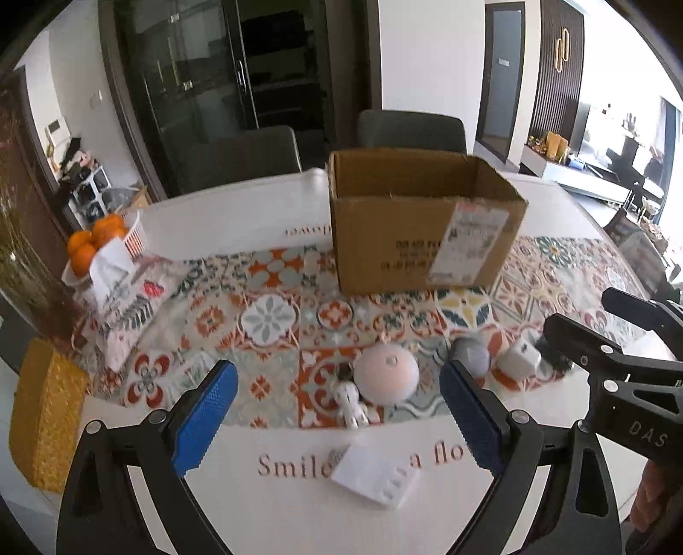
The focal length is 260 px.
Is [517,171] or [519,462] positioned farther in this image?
[517,171]

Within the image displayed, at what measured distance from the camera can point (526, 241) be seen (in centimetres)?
42.0

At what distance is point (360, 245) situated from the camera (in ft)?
0.941

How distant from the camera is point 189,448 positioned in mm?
63

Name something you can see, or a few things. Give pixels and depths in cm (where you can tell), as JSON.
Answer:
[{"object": "yellow box", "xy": [44, 415]}, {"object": "open cardboard box", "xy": [421, 226], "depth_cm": 26.4}, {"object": "pale pink round speaker", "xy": [386, 373], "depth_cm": 25.8}, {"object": "flat white card", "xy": [376, 474], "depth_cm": 20.5}, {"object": "white charger cube", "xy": [519, 363], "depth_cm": 24.1}, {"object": "tissue pack", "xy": [124, 299], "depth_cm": 30.8}]

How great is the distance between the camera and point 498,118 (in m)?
2.560

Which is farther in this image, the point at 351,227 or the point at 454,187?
the point at 454,187

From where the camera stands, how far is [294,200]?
54.0 centimetres

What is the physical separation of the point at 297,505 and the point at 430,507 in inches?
5.35

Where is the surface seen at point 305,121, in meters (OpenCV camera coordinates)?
(-0.405, -2.095, 2.749)

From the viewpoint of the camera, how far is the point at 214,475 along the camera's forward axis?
0.216 meters

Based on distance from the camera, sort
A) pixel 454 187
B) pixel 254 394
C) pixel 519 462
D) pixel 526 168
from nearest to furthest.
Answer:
pixel 519 462 < pixel 254 394 < pixel 454 187 < pixel 526 168

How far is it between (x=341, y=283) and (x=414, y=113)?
69.1 cm

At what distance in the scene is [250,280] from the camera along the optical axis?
15.66 inches

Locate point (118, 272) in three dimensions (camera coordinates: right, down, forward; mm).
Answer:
(-350, -29, 309)

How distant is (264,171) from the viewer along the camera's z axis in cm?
65.3

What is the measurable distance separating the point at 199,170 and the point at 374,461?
81.7 cm

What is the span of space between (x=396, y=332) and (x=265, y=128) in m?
0.643
